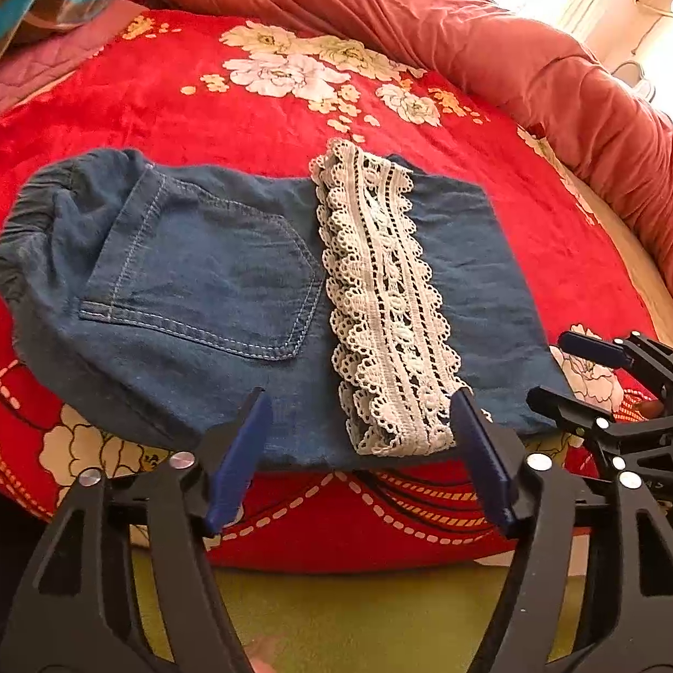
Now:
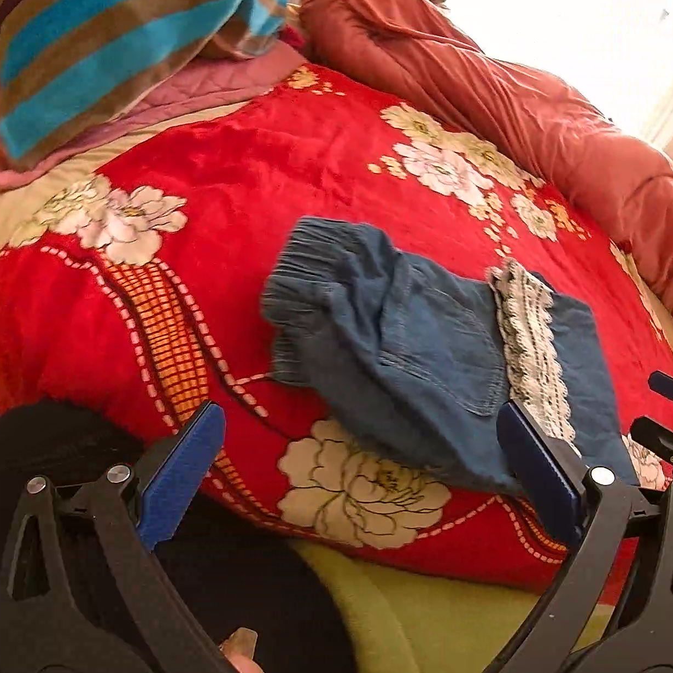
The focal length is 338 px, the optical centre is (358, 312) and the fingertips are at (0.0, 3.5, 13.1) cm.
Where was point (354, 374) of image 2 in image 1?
[50, 341]
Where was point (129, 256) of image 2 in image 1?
out of view
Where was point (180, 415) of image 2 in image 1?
out of view
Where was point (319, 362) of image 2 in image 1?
[26, 335]
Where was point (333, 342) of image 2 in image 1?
[30, 307]
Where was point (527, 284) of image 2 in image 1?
[365, 166]
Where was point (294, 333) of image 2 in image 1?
[10, 307]
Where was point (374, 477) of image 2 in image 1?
[137, 465]
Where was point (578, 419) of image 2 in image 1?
[467, 337]
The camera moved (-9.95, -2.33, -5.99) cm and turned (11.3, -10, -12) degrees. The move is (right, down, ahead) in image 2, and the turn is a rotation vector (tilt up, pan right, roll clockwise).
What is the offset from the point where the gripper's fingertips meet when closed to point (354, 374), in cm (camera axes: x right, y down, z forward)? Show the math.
In image 1: (50, 341)
Lens distortion: too large to triangulate
Estimated depth ≈ 16.4 cm
Right of the camera = (x - centre x) · depth / focal length = (354 - 358) · 16.4 / 338 = -0.2 cm
Down from the camera = (y - centre y) · depth / focal length = (374 - 312) · 16.4 / 338 = 3.0 cm
Offset = (right, down, depth) - fingertips = (-0.2, 3.0, 16.4) - (0.0, 3.5, 13.1) = (-0.2, -0.5, 3.3) cm
Is that point where the fingertips would close? no
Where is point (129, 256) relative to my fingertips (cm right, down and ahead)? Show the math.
In image 1: out of view, so can't triangulate
Estimated depth ≈ 19.5 cm
Right of the camera ≈ -16.0 cm
Down from the camera ≈ -3.9 cm
Offset = (right, down, depth) - fingertips = (-16.0, -3.9, 19.5) - (0.0, 3.5, 13.1) = (-16.0, -7.4, 6.4) cm
Is that point where the fingertips would close? no
